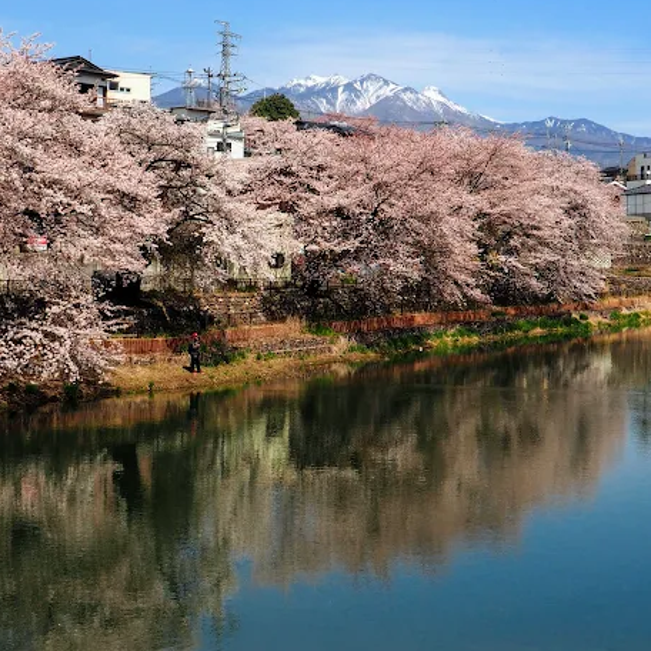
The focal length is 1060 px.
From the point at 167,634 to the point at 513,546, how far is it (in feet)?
21.0

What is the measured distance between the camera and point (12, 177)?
90.4 ft

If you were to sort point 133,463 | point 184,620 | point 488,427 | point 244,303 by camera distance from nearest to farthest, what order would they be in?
point 184,620 → point 133,463 → point 488,427 → point 244,303

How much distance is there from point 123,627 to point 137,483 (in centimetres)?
789

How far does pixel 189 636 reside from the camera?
13.8m

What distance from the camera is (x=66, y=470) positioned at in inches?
892

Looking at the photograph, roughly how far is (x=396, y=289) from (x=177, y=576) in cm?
3240

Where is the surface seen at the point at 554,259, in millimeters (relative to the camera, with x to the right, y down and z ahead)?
(12769, -3697, 59265)

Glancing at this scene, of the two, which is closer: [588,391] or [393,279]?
[588,391]

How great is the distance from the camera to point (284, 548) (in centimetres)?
1748

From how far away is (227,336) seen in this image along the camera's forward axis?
1528 inches

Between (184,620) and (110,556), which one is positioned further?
(110,556)

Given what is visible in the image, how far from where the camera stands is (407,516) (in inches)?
762

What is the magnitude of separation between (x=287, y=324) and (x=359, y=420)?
542 inches

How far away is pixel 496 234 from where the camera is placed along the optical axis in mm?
58121

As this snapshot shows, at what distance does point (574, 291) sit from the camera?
64.3 metres

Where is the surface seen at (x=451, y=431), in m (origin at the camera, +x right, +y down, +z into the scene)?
(3.37, 2.84, 28.31)

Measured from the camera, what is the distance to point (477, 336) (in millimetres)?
52801

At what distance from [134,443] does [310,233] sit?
20.4 m

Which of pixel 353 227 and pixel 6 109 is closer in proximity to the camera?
pixel 6 109

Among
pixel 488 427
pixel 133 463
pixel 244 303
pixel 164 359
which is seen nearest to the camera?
pixel 133 463

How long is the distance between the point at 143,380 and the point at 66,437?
24.9ft

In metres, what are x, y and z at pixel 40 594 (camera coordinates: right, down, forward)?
(-4.10, 3.87, 15.20)
